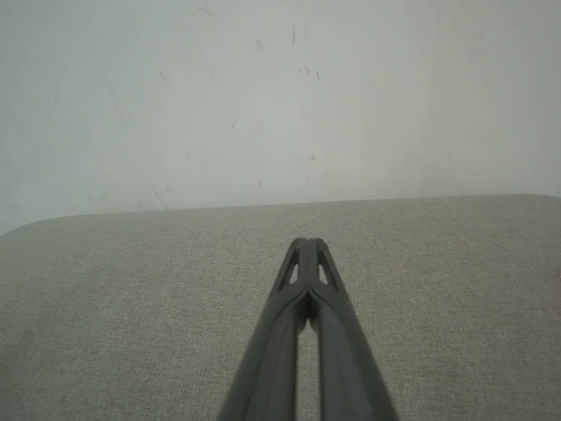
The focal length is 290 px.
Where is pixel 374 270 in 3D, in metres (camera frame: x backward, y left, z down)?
(-0.299, -0.100, 0.064)

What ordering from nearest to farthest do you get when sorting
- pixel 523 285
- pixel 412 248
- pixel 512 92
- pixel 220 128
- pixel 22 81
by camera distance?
1. pixel 523 285
2. pixel 412 248
3. pixel 512 92
4. pixel 220 128
5. pixel 22 81

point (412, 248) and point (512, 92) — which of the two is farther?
point (512, 92)

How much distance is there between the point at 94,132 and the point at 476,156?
2.626ft

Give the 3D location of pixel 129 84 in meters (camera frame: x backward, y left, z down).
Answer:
(-0.595, 0.298, -0.250)

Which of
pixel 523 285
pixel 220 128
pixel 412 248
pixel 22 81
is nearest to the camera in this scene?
pixel 523 285

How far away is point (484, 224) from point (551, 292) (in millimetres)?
124

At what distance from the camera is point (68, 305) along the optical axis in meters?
0.331

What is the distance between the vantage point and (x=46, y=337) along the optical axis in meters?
0.296

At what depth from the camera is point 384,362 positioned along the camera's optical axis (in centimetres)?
21.3

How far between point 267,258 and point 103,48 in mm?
537

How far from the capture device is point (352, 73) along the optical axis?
19.31 inches

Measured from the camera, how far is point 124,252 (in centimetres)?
41.4

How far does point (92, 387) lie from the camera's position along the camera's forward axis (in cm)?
24.2

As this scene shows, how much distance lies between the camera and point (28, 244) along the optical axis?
516 millimetres

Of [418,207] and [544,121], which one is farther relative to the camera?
[544,121]

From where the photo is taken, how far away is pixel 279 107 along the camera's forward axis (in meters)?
0.550

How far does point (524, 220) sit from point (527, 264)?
0.107 metres

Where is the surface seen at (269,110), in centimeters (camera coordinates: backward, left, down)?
(-55.7, 2.0, -19.2)

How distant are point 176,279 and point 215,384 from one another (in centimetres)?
14.1

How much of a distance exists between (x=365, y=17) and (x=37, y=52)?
646 millimetres

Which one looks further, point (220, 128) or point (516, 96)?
point (220, 128)

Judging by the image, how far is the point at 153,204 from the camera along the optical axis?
0.740 metres
